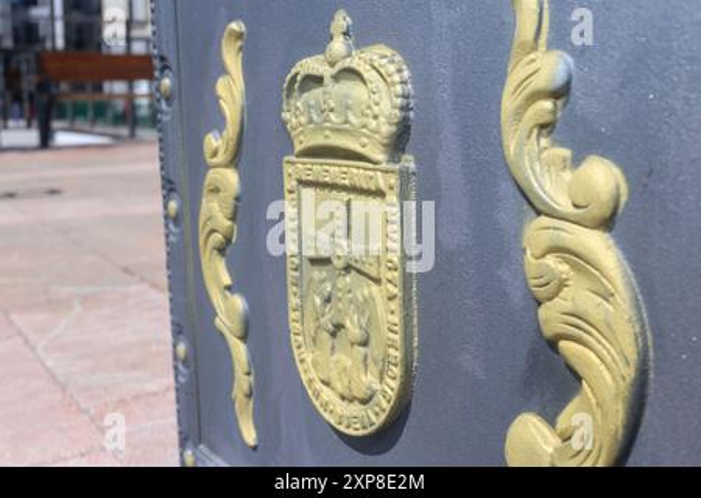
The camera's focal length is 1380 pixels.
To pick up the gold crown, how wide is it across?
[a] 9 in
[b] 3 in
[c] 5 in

[b] 3 in

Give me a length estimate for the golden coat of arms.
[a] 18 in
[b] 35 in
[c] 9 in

[c] 9 in

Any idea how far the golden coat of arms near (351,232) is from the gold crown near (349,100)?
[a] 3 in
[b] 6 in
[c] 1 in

[a] 3 in

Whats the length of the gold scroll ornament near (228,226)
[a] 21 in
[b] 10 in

[b] 10 in

